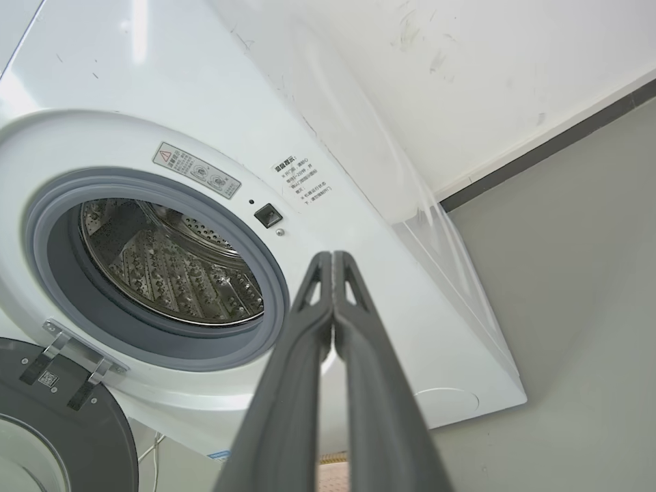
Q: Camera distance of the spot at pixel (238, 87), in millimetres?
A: 261 mm.
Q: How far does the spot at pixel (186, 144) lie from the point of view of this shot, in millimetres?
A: 312 mm.
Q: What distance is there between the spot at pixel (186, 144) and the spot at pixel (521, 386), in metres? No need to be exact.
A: 0.54 m.
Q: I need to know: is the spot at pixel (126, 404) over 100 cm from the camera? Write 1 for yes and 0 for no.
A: 0
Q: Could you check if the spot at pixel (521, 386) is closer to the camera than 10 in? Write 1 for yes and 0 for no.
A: 0
